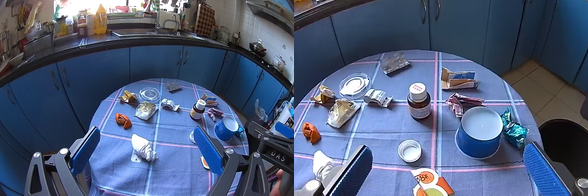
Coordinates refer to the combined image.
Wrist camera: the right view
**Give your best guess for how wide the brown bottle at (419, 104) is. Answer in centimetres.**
4.4 centimetres

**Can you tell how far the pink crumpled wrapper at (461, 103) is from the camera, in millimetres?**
398 millimetres

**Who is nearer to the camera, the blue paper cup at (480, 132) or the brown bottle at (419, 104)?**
the blue paper cup

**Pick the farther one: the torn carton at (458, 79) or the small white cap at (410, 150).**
the torn carton

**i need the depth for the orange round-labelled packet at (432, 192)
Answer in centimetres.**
23.0 centimetres

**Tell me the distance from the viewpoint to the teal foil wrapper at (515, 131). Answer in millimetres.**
320 millimetres

